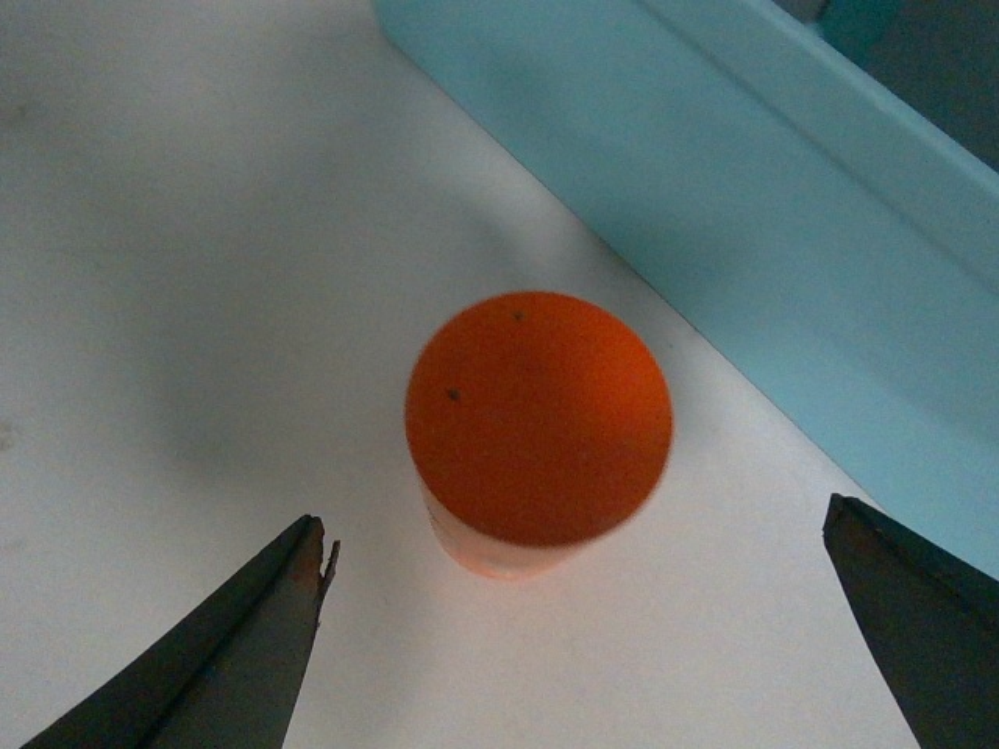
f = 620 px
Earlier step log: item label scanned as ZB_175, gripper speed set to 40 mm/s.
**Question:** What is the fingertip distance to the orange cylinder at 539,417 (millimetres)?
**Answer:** ~17 mm

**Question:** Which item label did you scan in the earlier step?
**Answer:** The label scanned was ZB_175.

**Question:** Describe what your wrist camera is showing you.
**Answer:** An orange-topped cylinder with a paler side stands on a whitish surface, between your two dark gripper fingers. Along the upper right is the side of a light blue container. The surface has some soft shadows and a few faint marks.

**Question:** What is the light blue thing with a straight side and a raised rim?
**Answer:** It looks like a plastic bin or tray, only partly in view.

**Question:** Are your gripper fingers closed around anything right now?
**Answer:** No, they're apart and empty.

